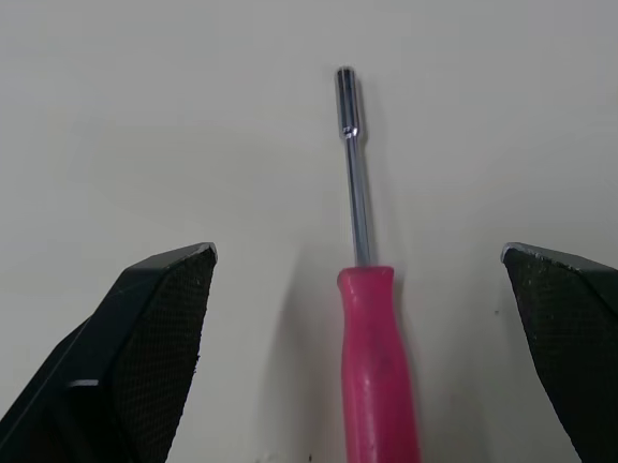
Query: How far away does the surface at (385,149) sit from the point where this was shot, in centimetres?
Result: 16.3 cm
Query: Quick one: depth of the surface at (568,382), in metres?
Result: 0.074 m
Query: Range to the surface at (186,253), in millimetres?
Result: 87 mm
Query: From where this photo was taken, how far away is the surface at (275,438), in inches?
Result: 4.9 in
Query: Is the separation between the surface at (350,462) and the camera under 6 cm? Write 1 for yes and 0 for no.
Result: 0
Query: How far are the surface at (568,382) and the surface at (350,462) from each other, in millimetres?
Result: 65 mm
